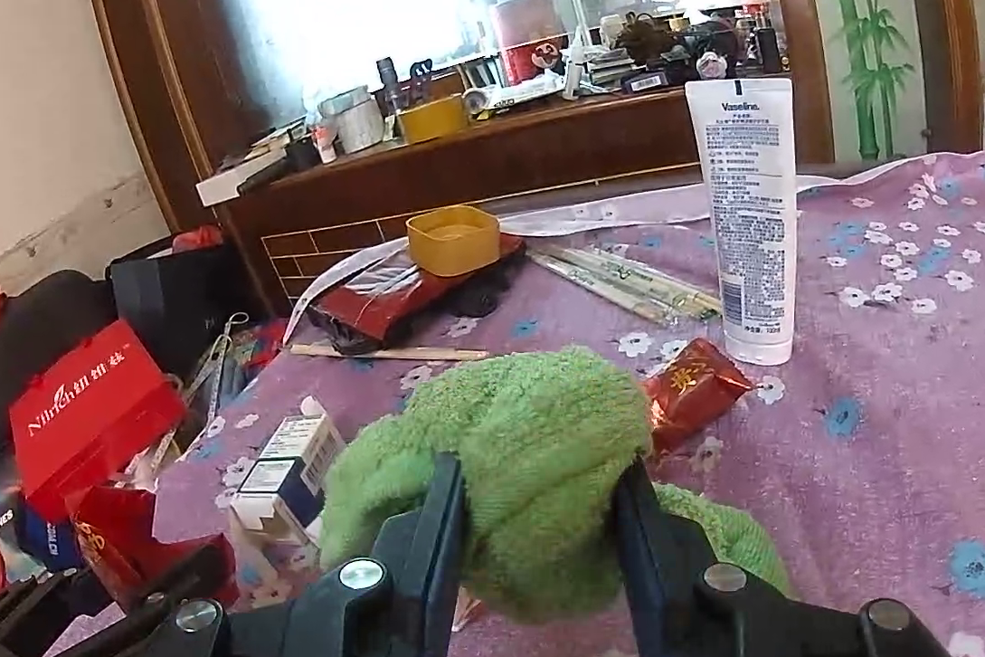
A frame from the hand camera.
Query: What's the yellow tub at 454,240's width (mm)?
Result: Around 73 mm.
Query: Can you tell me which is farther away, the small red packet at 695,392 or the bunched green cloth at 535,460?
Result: The small red packet.
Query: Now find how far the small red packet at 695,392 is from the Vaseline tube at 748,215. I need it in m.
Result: Around 0.098 m.
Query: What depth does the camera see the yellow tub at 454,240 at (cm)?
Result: Around 41.8 cm.
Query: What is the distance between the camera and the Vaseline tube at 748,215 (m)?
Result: Around 0.271 m.
